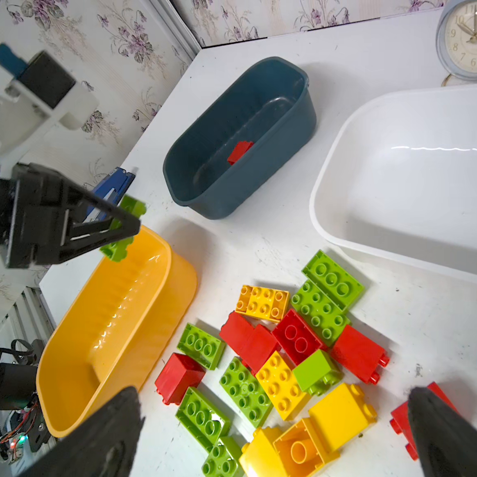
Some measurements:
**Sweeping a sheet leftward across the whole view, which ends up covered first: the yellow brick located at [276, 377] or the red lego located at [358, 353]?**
the red lego

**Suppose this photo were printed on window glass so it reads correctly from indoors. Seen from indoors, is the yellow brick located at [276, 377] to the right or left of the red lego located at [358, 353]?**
left

